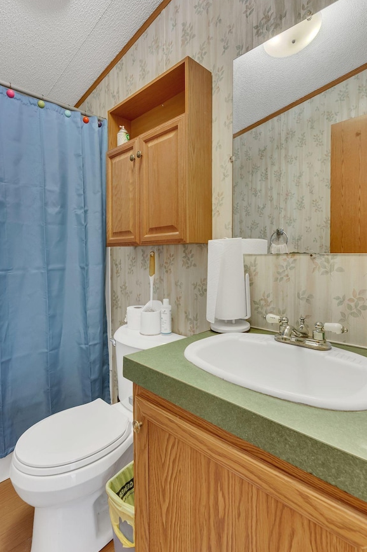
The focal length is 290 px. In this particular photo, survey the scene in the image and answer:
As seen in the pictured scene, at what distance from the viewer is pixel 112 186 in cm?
160

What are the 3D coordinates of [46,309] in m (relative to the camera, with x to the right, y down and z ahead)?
(-0.76, 0.18, 1.58)

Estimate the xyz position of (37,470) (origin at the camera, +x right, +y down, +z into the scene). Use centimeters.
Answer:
(-51, 68, 99)

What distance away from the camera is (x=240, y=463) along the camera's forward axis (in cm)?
58

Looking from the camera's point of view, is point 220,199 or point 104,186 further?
point 104,186

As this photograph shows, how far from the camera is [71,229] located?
1.67 meters

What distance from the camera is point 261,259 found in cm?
116

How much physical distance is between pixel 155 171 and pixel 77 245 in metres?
0.69

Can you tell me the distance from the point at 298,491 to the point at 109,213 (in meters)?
1.47

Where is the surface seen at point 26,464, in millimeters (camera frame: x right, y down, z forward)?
(-559, 669, 1012)

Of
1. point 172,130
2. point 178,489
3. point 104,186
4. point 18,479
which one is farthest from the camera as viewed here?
point 104,186

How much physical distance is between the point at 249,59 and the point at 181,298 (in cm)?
108

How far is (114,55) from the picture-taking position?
180 centimetres

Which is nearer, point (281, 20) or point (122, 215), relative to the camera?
point (281, 20)

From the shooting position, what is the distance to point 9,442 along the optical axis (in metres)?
1.48

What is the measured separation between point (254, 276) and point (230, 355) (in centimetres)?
35

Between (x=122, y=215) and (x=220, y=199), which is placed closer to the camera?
(x=220, y=199)

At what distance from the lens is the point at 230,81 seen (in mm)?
1233

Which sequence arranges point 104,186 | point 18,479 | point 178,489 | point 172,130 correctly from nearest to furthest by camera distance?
point 178,489 < point 18,479 < point 172,130 < point 104,186

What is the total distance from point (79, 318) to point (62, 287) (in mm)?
213

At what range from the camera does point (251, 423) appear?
55 cm

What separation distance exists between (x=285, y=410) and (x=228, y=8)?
1548 mm

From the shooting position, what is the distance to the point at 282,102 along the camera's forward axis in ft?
3.58
